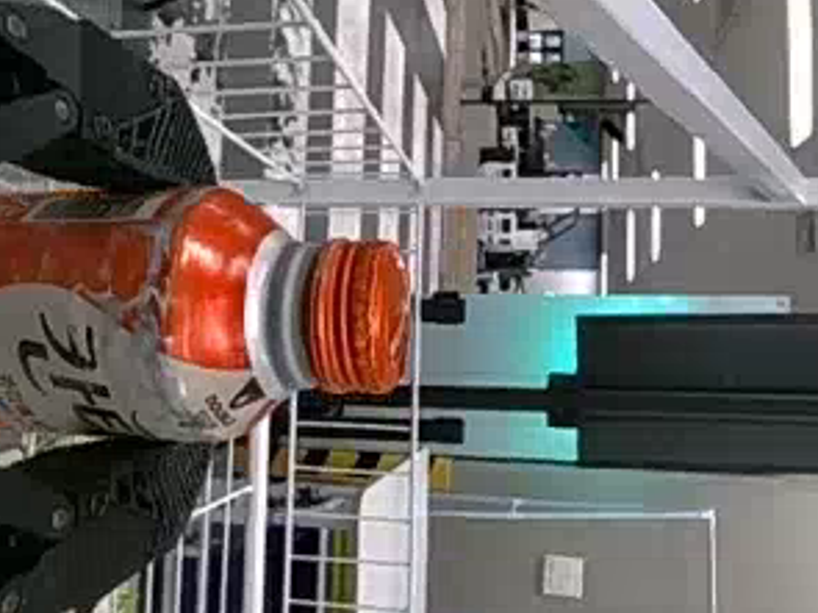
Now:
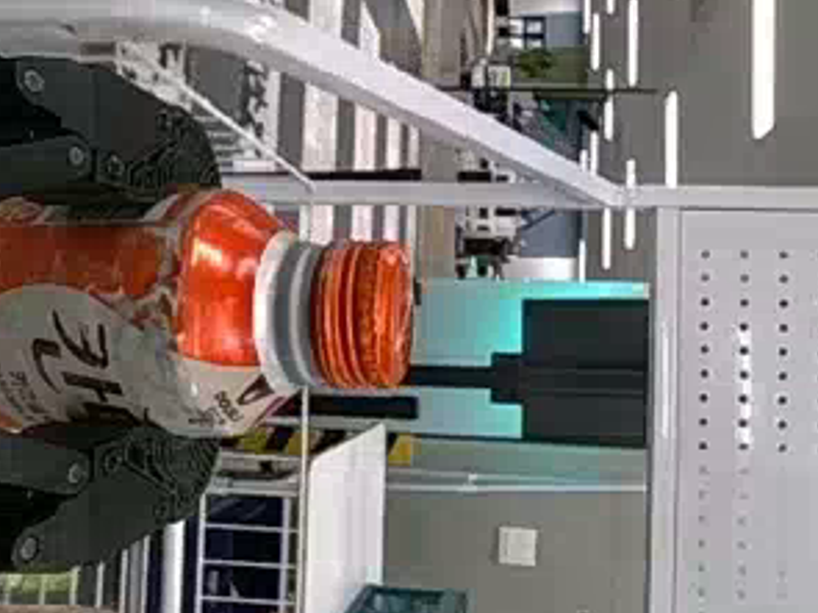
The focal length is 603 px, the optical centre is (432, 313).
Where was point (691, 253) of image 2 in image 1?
out of view
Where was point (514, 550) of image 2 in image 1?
[558, 581]
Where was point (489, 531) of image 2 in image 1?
[533, 560]
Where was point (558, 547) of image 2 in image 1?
[605, 578]
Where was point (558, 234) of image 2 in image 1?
[579, 247]
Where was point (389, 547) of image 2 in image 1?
[432, 579]
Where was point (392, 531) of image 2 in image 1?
[429, 558]
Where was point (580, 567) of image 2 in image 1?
[631, 598]
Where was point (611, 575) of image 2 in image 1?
[664, 608]
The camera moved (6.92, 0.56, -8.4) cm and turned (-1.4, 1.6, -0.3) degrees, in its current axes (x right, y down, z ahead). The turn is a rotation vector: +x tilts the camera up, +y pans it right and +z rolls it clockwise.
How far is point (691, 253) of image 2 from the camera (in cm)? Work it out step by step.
Same point in image 1: out of view, so can't triangulate
Depth by eye: about 40.8 cm
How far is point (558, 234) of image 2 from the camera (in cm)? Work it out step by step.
Same point in image 1: (579, 247)
Lens distortion: small
Corrected for the turn = (579, 247) rotated by (1.4, -1.6, 0.3) degrees = (562, 233)
Shift in x = 562 - 558 = 4 px, too small to triangulate
Depth by eye: about 882.7 cm
